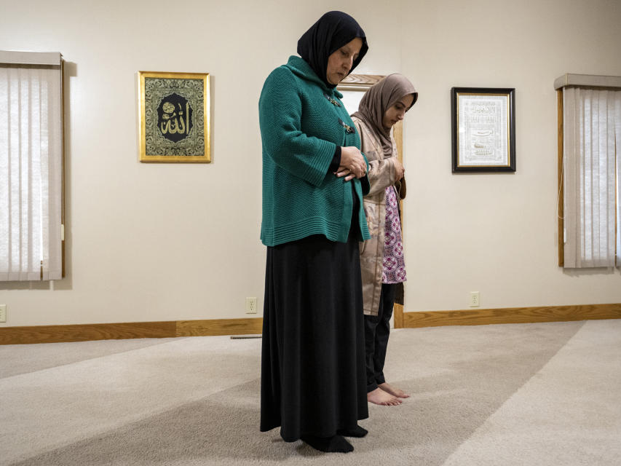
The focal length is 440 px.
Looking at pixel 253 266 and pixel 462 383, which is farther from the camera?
pixel 253 266

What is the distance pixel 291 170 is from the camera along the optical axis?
1.33 metres

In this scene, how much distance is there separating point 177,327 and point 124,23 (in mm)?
2154

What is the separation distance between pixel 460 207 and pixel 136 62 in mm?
2598

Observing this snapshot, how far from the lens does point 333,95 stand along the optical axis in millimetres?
1538

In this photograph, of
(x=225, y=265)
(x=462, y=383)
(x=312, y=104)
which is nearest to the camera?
(x=312, y=104)

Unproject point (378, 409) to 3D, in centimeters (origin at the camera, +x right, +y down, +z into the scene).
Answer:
(27, 71, 178)

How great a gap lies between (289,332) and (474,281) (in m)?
2.48

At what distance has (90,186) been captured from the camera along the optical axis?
3140 millimetres

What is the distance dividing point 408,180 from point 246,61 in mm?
1476

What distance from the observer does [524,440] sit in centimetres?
148

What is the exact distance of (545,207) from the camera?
138 inches

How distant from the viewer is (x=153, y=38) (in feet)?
10.4

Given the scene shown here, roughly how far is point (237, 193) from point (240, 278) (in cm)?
62

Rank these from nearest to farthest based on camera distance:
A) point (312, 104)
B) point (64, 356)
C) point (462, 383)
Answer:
1. point (312, 104)
2. point (462, 383)
3. point (64, 356)

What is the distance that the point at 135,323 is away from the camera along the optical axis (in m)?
3.15

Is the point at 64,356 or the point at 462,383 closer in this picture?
the point at 462,383

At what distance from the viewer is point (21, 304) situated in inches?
121

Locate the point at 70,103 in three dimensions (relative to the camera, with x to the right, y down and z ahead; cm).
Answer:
(-165, -89, 312)

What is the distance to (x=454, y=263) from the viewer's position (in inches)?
134

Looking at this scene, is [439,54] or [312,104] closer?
[312,104]

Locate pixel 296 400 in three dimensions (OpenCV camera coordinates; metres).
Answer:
(-0.04, 0.50, 1.34)

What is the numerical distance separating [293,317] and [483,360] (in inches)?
62.7
